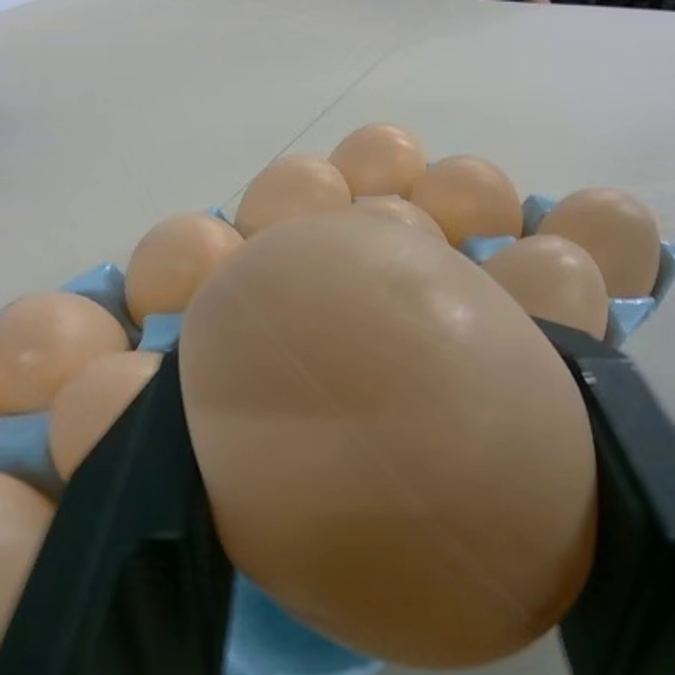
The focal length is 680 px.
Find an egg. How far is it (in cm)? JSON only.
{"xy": [393, 446], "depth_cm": 6.1}
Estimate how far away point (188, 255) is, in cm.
18.7
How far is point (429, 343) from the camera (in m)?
0.06
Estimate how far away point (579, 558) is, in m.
0.06
